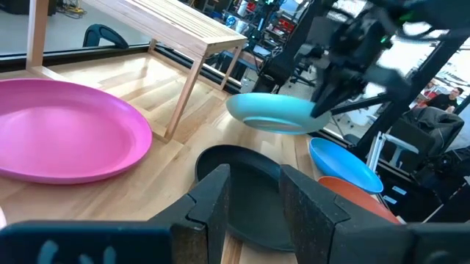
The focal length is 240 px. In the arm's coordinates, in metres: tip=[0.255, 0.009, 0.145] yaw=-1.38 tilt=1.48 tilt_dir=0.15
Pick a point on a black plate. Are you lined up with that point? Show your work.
Black plate: at (257, 221)
Spot straight below the gripper: below the picture
Error right in the picture ≈ 0.088 m
Error up in the picture ≈ 0.142 m
Picture right, in the arm's axes = (cos(yaw), sin(yaw)) = (cos(-1.38), sin(-1.38)) = (0.190, -0.982)
Picture up, in the arm's axes = (-sin(yaw), cos(yaw)) = (0.982, 0.190)
Move = error right × picture right + error up × picture up = 0.088 × (0.190, -0.982) + 0.142 × (0.982, 0.190) = (0.156, -0.059) m
Goal = tip + move = (0.255, 0.009) + (0.156, -0.059) = (0.411, -0.050) m
Length of the move = √(0.156² + (-0.059)²) = 0.167 m
Lined up (within 0.02 m)? 0.167 ≥ 0.02, so no
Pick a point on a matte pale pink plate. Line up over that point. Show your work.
Matte pale pink plate: at (76, 135)
Spot straight below the gripper: below the picture
Error right in the picture ≈ -0.168 m
Error up in the picture ≈ 0.179 m
Picture right, in the arm's axes = (cos(yaw), sin(yaw)) = (cos(-1.38), sin(-1.38)) = (0.190, -0.982)
Picture up, in the arm's axes = (-sin(yaw), cos(yaw)) = (0.982, 0.190)
Move = error right × picture right + error up × picture up = -0.168 × (0.190, -0.982) + 0.179 × (0.982, 0.190) = (0.144, 0.199) m
Goal = tip + move = (0.255, 0.009) + (0.144, 0.199) = (0.399, 0.208) m
Length of the move = √(0.144² + 0.199²) = 0.246 m
Lined up already (within 0.02 m)? 0.246 ≥ 0.02, so no
